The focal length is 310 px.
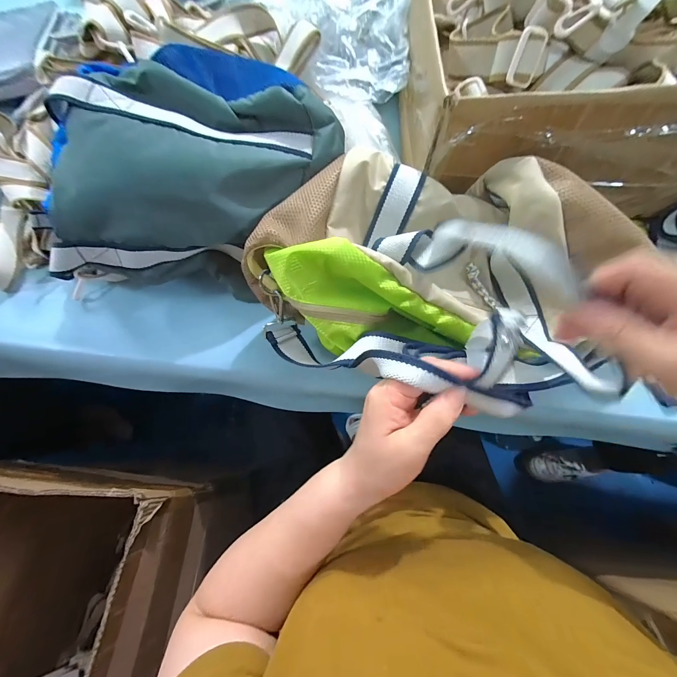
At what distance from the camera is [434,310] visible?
31.0 centimetres

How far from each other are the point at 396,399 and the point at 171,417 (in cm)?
103.8

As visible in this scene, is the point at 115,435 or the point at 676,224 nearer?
the point at 676,224

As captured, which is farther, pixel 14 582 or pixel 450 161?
pixel 14 582

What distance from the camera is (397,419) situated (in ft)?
0.70

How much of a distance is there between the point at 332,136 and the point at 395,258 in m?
0.18

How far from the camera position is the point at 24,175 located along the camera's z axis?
0.46 metres

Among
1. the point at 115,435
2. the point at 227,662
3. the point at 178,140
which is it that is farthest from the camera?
the point at 115,435

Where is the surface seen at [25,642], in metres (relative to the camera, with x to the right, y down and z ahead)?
(-0.632, 0.614, 0.617)

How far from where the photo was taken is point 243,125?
0.36 metres

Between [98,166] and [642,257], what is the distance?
18.02 inches

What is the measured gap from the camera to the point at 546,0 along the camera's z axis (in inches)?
12.47

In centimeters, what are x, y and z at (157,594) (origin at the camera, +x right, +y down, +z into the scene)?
(-24.9, 35.3, 42.1)

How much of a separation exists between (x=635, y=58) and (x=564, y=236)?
0.813ft

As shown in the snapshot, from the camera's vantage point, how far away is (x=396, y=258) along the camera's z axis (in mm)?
305

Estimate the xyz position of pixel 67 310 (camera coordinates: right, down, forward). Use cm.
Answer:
(-39.4, -4.1, 44.4)

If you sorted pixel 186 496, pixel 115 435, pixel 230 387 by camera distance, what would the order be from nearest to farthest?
pixel 230 387 → pixel 186 496 → pixel 115 435

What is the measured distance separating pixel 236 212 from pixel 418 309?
0.777 feet

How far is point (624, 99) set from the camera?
28.9cm

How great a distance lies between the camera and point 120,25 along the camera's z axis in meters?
0.39

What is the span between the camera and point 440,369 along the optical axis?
20.9cm

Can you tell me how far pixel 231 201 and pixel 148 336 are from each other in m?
0.23

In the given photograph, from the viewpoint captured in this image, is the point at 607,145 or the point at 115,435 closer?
the point at 607,145
